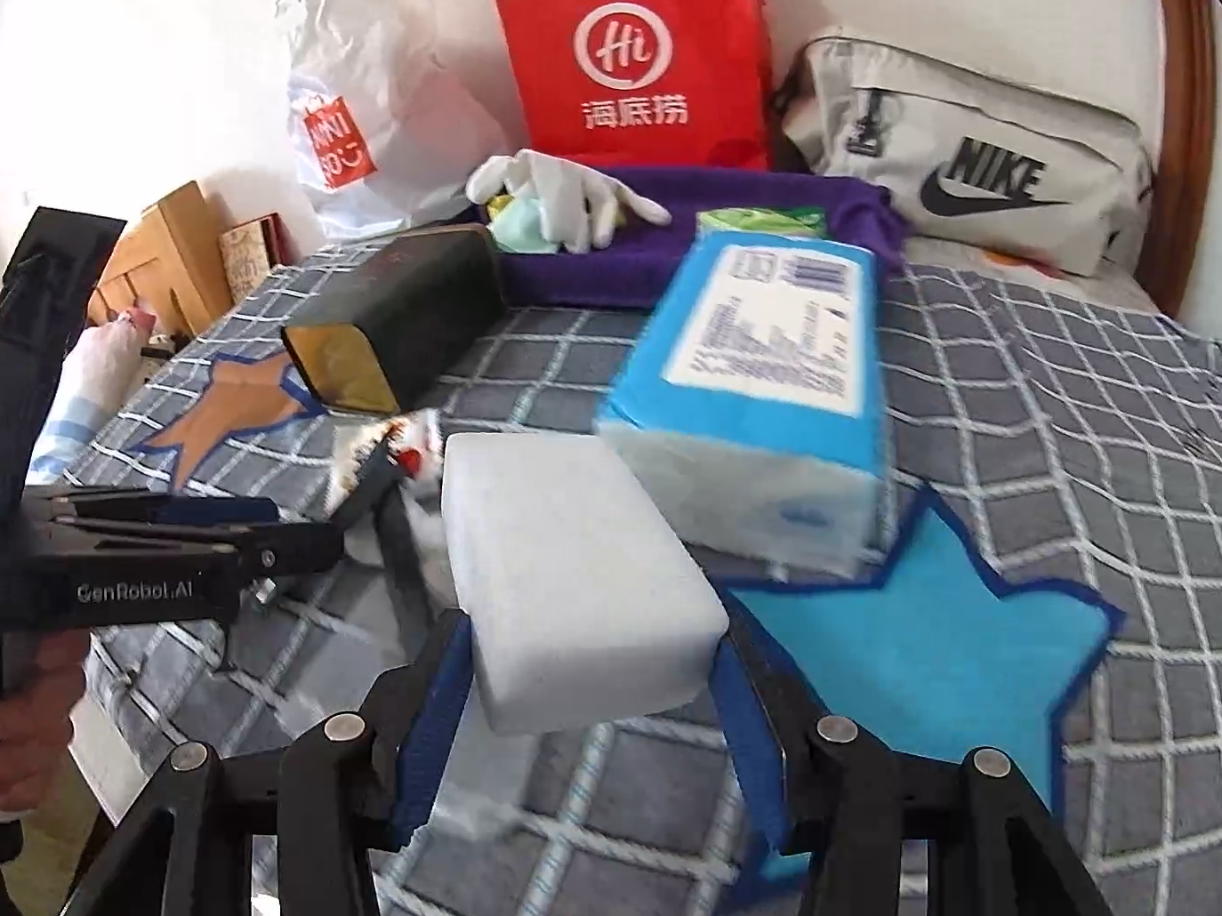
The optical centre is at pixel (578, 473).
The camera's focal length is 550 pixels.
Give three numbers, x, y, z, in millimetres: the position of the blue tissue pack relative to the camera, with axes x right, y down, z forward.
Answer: (46, -22, 160)
